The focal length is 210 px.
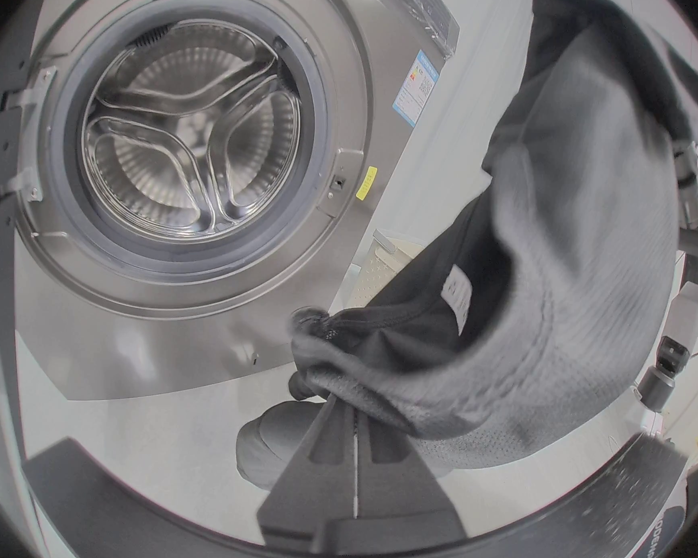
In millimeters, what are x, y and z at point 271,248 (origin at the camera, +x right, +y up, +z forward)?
(-111, 43, 288)

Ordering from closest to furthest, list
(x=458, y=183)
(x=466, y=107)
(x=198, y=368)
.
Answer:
1. (x=198, y=368)
2. (x=466, y=107)
3. (x=458, y=183)

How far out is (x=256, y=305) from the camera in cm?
32.7

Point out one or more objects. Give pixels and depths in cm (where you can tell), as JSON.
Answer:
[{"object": "drum", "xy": [189, 141], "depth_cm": 32.4}, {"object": "garment", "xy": [560, 288]}]

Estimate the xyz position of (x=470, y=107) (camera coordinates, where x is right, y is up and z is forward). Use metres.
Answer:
(0.683, 0.956, 0.846)

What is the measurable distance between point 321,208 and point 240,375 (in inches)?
15.60

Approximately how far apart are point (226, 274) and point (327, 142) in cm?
22.5

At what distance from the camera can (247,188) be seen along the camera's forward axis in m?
0.48

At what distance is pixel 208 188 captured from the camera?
0.41m

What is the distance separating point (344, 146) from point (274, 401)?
1.725 feet

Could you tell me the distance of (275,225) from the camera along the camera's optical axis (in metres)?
0.27

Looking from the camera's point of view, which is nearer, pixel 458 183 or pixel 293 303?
pixel 293 303

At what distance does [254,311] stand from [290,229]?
153 mm

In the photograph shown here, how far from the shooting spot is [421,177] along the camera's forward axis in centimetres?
99.8

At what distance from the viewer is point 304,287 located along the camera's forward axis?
37.1 centimetres

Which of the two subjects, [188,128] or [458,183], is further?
[458,183]

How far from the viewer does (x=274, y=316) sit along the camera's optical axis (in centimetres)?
36.8

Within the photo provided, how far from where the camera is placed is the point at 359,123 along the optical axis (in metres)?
0.24
